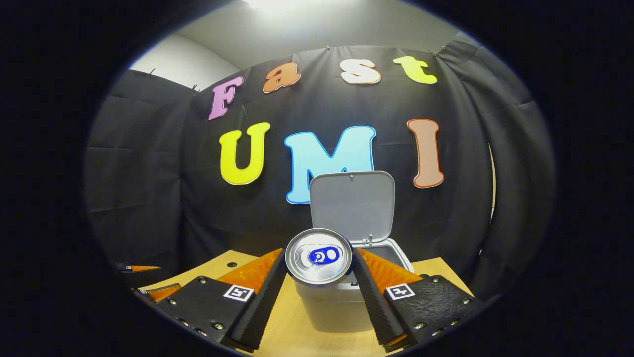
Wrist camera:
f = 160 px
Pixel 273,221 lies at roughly 62.0 centimeters from the camera.
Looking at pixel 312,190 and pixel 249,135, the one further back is pixel 249,135.
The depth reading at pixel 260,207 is 62.7 centimeters.
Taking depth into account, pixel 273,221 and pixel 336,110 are 56.1 centimeters apart.
